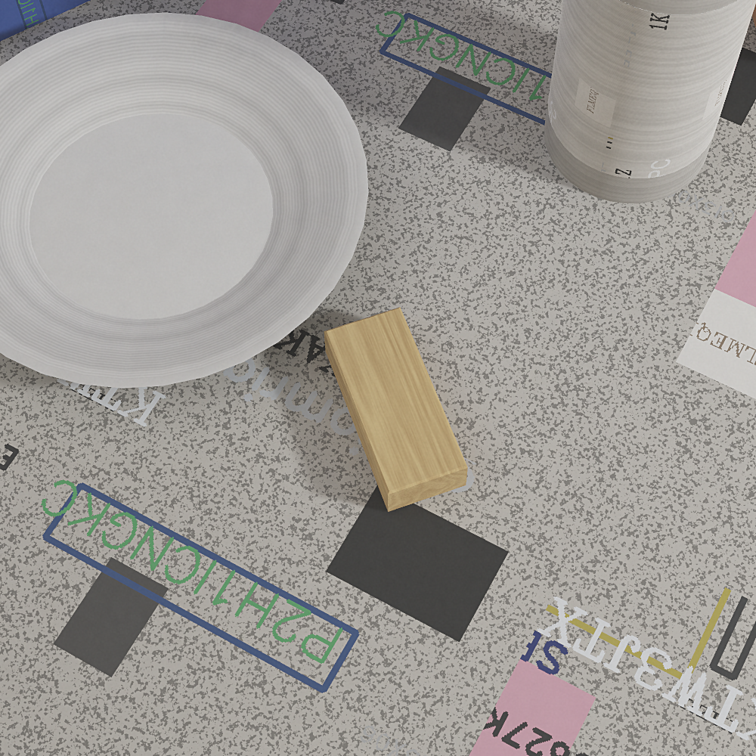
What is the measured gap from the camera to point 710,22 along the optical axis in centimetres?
42.9

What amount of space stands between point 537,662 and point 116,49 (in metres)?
0.253

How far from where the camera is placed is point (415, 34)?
0.543 metres

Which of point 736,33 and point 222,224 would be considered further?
point 222,224

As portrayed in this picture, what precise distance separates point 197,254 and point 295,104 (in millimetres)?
62

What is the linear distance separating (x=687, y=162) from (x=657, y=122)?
0.033m

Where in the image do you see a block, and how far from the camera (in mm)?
[395, 409], 459 mm

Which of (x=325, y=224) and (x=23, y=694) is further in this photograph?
(x=325, y=224)

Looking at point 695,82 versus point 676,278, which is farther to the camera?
point 676,278

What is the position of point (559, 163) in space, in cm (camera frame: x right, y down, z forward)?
(6.1, -7.3, 51.3)

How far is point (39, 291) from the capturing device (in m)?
0.488

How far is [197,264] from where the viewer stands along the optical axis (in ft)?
1.625

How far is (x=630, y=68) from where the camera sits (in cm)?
44.8

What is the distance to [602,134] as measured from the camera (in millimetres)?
480

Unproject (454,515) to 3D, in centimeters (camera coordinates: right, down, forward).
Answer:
(2.3, 4.2, 45.9)

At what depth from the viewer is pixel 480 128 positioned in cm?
52.4

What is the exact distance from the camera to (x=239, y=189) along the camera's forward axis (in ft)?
1.668

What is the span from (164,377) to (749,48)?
242 millimetres
